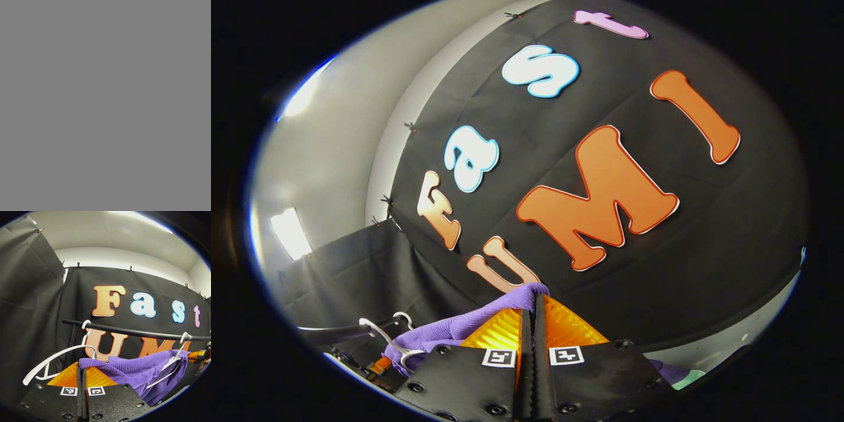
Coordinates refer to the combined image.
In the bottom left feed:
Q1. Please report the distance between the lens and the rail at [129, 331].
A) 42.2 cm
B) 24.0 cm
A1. B

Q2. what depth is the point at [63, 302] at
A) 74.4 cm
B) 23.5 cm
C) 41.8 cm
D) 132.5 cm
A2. A

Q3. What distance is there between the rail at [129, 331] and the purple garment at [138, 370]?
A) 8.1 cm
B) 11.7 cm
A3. B

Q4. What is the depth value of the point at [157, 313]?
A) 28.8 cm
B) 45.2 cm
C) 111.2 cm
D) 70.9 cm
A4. D

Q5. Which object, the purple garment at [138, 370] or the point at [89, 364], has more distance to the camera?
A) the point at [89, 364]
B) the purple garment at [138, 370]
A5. B

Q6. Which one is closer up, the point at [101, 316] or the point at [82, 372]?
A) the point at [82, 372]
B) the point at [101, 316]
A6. A

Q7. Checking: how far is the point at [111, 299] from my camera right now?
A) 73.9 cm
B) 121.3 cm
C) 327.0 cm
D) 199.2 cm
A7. A

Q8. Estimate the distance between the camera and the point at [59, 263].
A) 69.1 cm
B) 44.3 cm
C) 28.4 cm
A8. A

